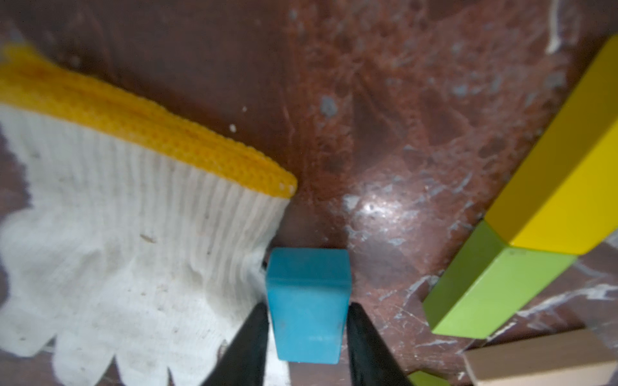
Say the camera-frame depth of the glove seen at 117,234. ~72 mm
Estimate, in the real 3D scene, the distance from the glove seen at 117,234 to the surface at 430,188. ~104 mm
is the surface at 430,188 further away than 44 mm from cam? Yep
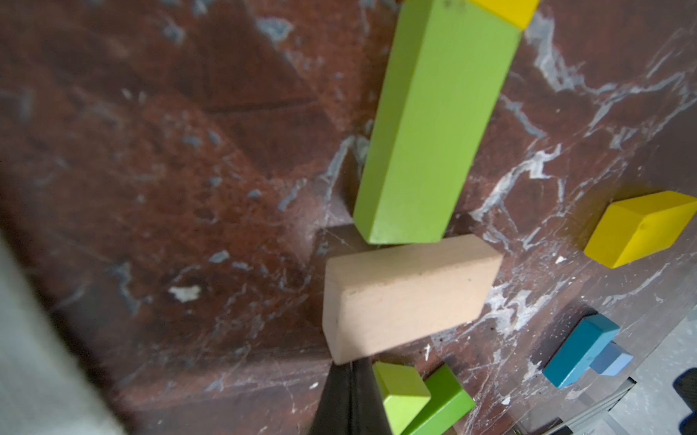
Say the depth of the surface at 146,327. ~66 mm
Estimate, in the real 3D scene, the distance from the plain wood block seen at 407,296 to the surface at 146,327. ~70 mm
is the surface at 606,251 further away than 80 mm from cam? Yep
